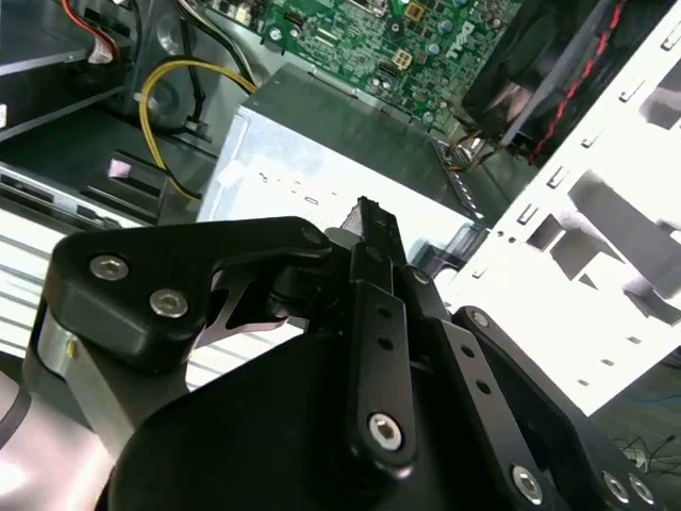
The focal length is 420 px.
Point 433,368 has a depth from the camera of 9.6 cm.
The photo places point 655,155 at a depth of 35.0 cm.
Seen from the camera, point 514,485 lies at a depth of 6.4 cm.
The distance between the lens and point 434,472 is 7.1 cm.
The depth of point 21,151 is 24.7 cm.
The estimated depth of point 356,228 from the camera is 14.9 cm.
